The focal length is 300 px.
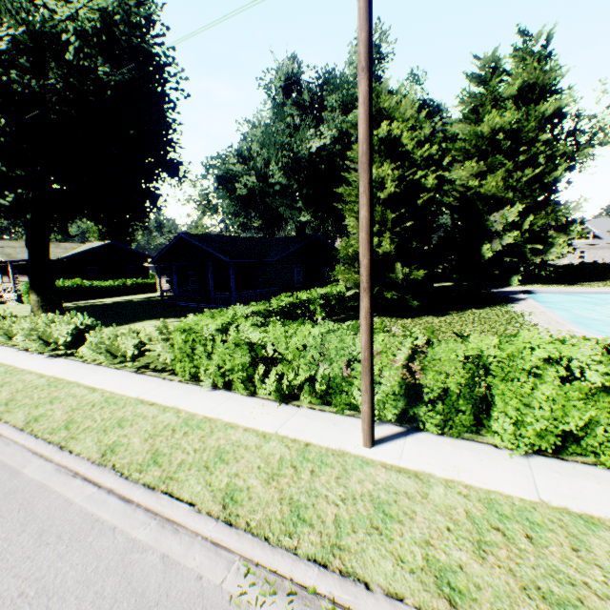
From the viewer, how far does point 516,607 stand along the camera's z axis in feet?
8.96

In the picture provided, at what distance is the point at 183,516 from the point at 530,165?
37911mm

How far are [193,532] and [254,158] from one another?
1558 inches

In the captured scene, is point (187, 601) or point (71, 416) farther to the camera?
point (71, 416)

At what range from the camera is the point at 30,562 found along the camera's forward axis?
135 inches

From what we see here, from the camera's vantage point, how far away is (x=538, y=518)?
143 inches

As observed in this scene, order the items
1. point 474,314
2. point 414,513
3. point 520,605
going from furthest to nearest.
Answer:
point 474,314, point 414,513, point 520,605

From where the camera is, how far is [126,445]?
5453 mm

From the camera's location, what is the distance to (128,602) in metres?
2.99

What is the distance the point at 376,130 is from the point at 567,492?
1713 centimetres

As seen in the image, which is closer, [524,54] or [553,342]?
[553,342]

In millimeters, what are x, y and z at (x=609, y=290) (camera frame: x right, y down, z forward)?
(25226, -1224, 25266)

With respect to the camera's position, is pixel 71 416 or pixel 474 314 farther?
pixel 474 314

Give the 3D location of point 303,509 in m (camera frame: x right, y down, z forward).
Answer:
(-0.02, 2.61, 3.90)

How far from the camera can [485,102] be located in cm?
2986

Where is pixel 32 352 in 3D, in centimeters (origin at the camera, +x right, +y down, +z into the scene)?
(-1077, 187, 1207)

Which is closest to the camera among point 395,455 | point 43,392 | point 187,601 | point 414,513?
point 187,601

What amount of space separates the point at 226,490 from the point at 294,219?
33.6 m

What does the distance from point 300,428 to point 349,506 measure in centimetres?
202

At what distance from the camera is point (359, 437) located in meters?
5.46

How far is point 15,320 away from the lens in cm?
1393

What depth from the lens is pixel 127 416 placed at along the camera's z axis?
21.5 feet

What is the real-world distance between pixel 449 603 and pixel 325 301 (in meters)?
13.1
